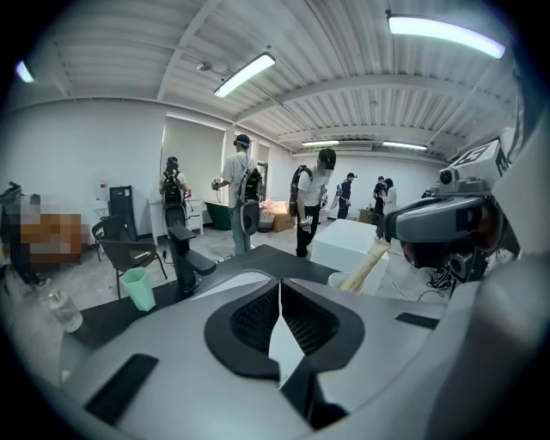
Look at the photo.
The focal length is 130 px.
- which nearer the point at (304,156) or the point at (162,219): point at (162,219)
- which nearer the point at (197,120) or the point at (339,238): point at (339,238)
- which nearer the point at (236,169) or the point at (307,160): point at (236,169)
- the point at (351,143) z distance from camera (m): 3.61
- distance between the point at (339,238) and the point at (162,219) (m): 2.75
